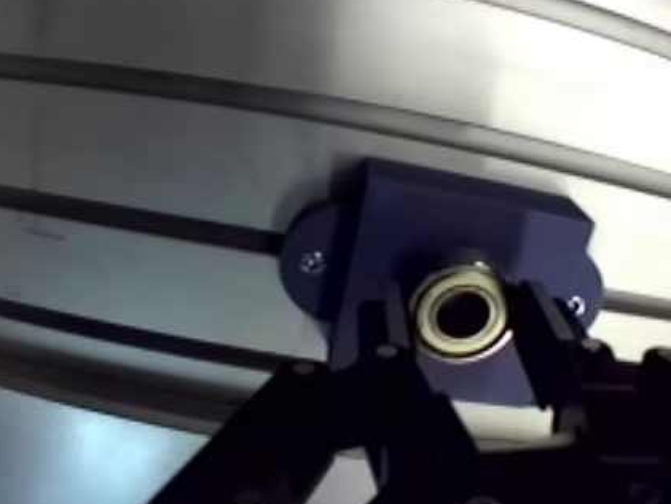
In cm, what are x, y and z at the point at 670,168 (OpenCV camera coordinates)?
(12.2, -3.1, 19.9)

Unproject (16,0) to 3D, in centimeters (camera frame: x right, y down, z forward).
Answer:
(-11.1, -8.7, 17.9)

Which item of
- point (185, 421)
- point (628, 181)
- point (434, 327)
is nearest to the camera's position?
point (434, 327)

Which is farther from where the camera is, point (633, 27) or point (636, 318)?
point (636, 318)

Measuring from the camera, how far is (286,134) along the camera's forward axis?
19.8 cm

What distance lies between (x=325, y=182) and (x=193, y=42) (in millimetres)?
65

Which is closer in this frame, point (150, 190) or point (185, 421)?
point (150, 190)

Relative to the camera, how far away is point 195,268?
0.718 ft

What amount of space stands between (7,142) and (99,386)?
0.348 feet

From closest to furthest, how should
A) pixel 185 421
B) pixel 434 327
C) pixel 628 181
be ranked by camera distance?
pixel 434 327
pixel 628 181
pixel 185 421

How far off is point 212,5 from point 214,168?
55mm

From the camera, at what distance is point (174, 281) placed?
221 millimetres

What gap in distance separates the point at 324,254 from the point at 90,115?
9.5 centimetres

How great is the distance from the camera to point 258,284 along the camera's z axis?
22.1 cm

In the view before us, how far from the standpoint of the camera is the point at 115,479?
248mm

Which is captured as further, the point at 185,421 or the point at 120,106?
the point at 185,421

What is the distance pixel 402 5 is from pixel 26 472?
257mm

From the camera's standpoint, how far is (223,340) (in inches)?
9.07

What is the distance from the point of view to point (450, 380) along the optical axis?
20.5 cm

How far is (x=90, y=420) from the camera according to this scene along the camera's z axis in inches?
9.22

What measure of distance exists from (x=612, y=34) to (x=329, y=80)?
99mm

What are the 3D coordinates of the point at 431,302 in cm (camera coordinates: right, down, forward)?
(2.8, 1.5, 17.8)

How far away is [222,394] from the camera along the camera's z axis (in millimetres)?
243
